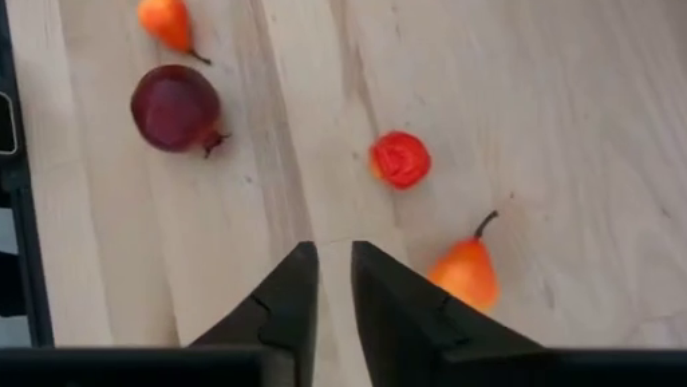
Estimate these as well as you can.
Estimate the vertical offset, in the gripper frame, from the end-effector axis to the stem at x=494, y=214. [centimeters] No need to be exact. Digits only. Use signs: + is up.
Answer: -3
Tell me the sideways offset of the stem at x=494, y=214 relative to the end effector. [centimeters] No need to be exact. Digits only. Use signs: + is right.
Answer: 9
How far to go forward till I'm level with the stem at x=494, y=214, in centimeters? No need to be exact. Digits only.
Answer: 10
